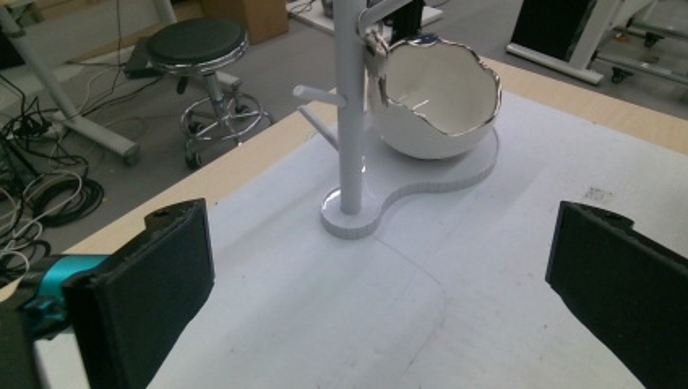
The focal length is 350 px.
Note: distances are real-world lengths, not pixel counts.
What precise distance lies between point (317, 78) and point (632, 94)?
1.514 m

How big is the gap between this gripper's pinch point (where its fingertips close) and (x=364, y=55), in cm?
14.7

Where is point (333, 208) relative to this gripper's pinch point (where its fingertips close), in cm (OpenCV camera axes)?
(-2.0, 0.6, 22.8)

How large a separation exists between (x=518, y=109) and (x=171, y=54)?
3.260 ft

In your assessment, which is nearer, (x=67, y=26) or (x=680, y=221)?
(x=680, y=221)

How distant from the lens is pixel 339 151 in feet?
0.948

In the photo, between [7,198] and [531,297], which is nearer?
[531,297]

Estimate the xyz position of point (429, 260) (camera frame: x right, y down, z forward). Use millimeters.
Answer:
(76, 59, 316)

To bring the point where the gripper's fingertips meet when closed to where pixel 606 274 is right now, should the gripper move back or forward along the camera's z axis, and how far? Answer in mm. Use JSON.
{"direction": "back", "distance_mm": 37}

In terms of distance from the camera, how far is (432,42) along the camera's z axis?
353 mm

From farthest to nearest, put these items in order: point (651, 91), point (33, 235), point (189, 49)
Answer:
1. point (651, 91)
2. point (33, 235)
3. point (189, 49)

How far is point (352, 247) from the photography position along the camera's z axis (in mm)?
328

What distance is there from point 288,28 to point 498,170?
2.181m

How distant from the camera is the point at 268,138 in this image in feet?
1.541

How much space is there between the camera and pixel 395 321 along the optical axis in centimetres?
27.8

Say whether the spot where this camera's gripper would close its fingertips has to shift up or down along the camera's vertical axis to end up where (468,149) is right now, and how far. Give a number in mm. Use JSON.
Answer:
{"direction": "up", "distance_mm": 53}

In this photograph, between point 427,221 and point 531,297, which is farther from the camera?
point 427,221

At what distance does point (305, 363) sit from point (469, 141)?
24.6cm

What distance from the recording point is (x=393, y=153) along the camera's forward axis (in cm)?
39.4

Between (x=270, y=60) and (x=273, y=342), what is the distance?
195.2 cm

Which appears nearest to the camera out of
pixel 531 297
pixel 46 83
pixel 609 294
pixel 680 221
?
pixel 609 294

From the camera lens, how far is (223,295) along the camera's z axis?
297mm

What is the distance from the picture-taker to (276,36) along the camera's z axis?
86.39 inches

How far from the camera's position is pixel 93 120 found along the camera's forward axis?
1.617m

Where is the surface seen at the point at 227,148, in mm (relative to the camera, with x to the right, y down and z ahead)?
(-473, -189, 1431)

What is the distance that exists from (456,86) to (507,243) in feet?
0.596

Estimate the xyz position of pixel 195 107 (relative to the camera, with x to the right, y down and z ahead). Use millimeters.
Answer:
(-611, -357, 1443)
